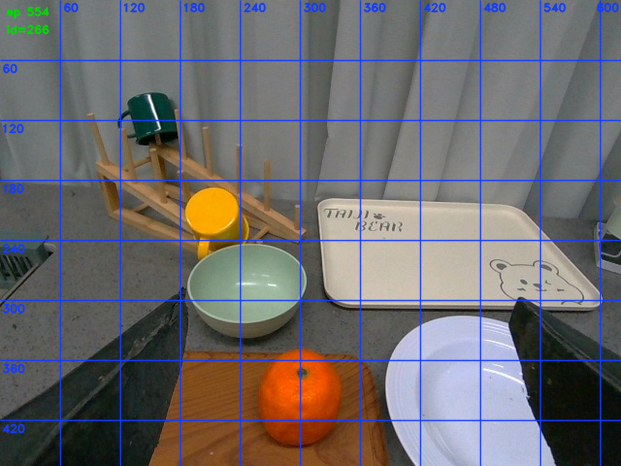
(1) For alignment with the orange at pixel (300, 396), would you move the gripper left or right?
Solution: left
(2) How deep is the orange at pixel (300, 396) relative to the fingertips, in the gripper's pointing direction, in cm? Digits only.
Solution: 12.2
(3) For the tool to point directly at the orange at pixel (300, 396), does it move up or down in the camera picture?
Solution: down
